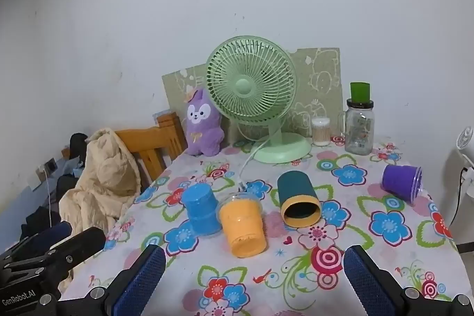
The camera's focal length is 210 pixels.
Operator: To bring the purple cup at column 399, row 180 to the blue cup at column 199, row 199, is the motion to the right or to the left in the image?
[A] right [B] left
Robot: [B] left
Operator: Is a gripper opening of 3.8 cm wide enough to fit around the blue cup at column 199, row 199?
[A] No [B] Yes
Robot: [A] No
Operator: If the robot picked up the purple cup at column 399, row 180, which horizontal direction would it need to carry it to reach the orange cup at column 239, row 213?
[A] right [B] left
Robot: [B] left
